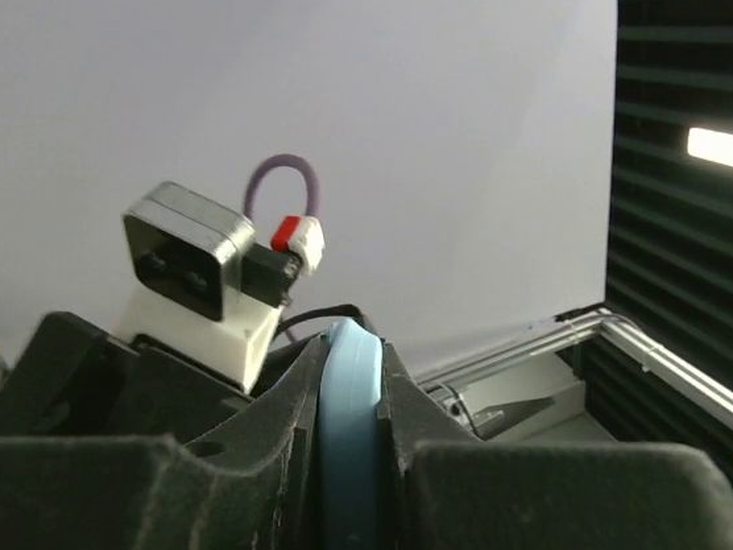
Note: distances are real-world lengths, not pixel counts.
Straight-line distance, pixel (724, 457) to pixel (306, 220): 271.4 cm.
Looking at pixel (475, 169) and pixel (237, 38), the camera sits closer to pixel (237, 38).
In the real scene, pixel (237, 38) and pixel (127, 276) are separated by 33.0 cm, point to point.
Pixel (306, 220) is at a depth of 20.3 cm.
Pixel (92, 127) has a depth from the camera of 60.0 cm.
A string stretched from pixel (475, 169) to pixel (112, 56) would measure 47.7 cm.
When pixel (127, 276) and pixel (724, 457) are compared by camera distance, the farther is pixel (724, 457).
